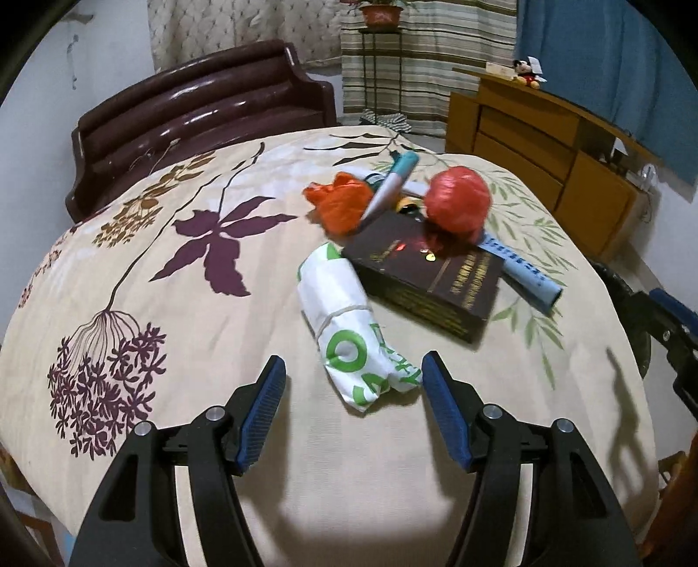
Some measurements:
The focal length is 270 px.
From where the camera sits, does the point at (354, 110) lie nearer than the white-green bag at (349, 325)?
No.

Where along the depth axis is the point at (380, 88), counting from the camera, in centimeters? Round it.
Its depth is about 161 cm.

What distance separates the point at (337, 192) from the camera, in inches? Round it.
Close to 7 in.

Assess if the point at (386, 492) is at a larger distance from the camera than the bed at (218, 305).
No.

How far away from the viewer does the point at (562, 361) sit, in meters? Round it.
It's 0.12 m away.

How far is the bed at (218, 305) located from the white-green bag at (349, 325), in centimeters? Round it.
Estimated: 10 cm.

